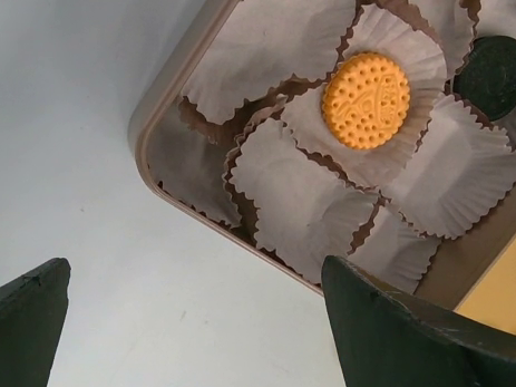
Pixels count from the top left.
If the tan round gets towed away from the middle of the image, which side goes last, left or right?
Left.

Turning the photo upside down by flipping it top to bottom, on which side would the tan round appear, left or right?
Right.

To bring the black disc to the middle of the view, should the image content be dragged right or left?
Left.

